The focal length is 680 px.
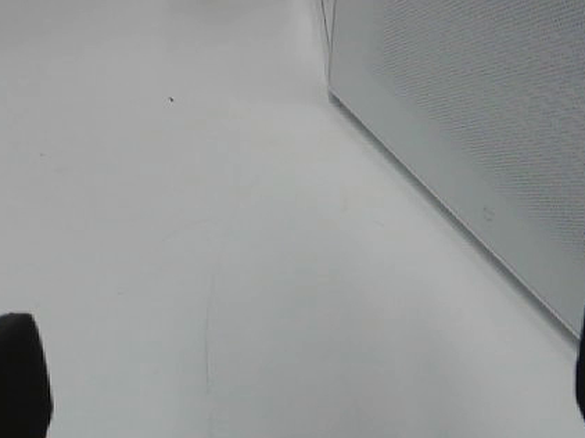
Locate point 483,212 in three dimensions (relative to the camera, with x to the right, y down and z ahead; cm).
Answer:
(12.1, -0.4, 43.0)

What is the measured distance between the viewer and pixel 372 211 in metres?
0.474

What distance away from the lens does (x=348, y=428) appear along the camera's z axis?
0.374m

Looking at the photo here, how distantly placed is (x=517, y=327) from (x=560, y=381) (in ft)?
0.130

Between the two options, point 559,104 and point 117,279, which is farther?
point 117,279

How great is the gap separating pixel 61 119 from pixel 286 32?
0.206 metres

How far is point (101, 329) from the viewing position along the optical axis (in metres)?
0.411

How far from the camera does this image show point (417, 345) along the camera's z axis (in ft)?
1.337

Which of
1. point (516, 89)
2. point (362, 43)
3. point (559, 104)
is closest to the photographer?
point (559, 104)

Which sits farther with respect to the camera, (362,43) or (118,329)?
(362,43)

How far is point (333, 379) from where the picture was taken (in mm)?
393

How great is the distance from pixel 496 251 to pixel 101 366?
9.88 inches

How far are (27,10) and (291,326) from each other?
1.286 ft

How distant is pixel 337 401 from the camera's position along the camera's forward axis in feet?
1.260

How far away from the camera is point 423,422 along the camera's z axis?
37.7 centimetres

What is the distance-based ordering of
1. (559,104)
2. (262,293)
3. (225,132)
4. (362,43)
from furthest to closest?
1. (225,132)
2. (362,43)
3. (262,293)
4. (559,104)

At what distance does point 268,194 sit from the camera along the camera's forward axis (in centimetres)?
48.2

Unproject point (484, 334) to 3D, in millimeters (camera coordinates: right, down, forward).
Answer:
(117, 70, 413)

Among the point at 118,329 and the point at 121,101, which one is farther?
the point at 121,101

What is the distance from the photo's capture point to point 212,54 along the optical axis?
0.579 m

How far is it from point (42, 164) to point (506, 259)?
0.326 m

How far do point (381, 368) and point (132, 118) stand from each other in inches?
10.70

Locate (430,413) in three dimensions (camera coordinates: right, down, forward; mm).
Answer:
(77, 109, 380)
